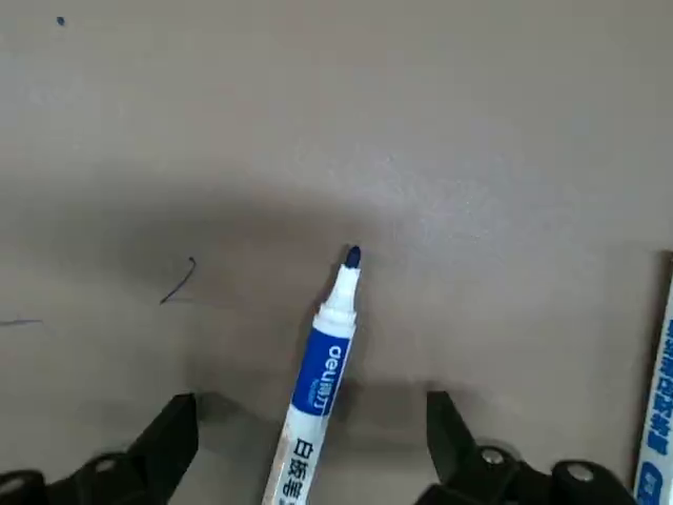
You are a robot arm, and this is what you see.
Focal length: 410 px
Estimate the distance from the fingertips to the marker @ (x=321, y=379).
24 millimetres
